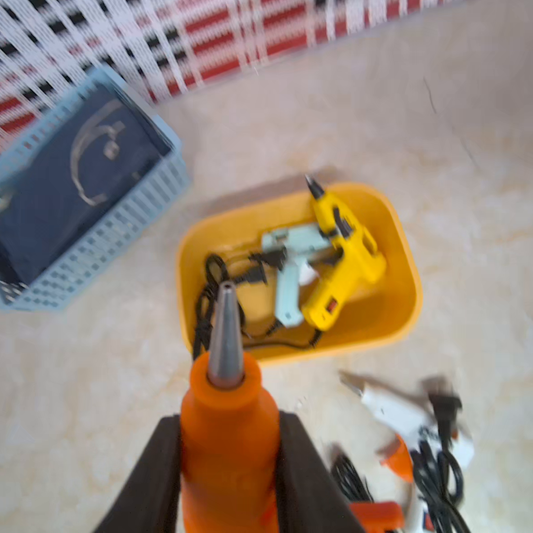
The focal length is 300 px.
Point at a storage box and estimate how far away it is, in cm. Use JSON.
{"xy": [115, 232], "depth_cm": 40.1}
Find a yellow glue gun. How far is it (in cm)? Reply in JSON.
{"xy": [361, 266], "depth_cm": 32.9}
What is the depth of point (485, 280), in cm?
33.3
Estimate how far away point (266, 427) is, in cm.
7.9
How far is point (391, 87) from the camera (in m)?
0.421
